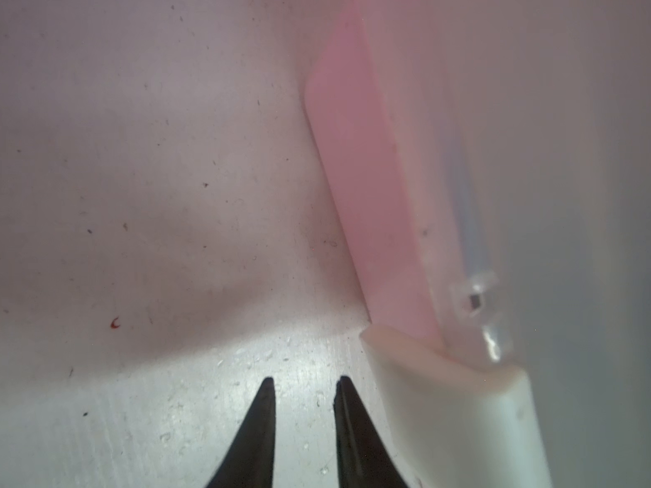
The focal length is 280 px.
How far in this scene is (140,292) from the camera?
112mm

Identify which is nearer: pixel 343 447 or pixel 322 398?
pixel 343 447

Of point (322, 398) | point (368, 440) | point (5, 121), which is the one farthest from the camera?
point (322, 398)

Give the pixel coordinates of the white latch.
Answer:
(455,403)

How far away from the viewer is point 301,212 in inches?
5.36

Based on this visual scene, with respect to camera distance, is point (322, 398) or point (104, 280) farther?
point (322, 398)

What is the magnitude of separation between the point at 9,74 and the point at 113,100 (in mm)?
33

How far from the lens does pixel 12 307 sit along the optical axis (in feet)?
0.316

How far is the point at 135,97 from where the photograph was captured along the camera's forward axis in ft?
0.349

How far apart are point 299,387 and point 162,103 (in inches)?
5.48

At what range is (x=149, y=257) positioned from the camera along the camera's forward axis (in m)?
0.113

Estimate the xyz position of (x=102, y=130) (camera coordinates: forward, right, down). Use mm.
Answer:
(103, -89, -42)

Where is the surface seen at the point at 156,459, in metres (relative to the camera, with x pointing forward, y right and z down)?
(0.120, -0.076, 0.090)

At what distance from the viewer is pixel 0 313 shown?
9.5cm

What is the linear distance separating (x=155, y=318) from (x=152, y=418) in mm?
42

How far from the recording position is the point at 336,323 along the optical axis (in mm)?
149

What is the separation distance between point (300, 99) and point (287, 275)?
3.13 inches

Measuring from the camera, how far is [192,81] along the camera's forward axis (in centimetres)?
11.4
